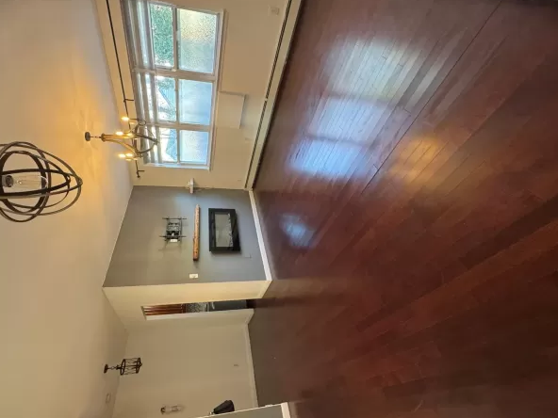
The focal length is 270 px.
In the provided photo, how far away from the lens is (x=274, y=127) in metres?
4.17

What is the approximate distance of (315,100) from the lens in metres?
2.90

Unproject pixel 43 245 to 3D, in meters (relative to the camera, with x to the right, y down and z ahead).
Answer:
(-1.62, 0.25, 1.79)

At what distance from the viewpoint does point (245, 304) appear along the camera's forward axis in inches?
193

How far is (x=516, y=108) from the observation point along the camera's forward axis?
3.61 feet

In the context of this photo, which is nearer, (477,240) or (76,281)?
(477,240)

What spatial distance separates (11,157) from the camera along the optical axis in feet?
4.78

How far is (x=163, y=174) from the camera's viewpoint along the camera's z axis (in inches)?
190

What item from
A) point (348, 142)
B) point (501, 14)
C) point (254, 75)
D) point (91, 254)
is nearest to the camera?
point (501, 14)

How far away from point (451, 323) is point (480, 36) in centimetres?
134

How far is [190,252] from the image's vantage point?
13.1ft

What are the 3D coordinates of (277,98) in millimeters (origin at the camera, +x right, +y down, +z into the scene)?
(-28, -1644, 3978)

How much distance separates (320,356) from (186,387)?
2.78 meters

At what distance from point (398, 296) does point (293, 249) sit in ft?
5.68

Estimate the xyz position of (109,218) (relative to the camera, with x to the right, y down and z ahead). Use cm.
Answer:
(-218, 13, 338)

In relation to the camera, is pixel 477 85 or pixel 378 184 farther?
pixel 378 184

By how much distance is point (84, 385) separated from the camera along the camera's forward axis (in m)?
2.55

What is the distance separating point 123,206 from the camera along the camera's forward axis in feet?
13.6

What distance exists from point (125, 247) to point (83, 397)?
1.76 metres

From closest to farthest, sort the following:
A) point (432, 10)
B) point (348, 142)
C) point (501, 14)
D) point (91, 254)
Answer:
point (501, 14), point (432, 10), point (348, 142), point (91, 254)

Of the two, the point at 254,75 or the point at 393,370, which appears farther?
the point at 254,75

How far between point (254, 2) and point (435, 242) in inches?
123

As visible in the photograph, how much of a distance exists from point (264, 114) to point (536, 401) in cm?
404
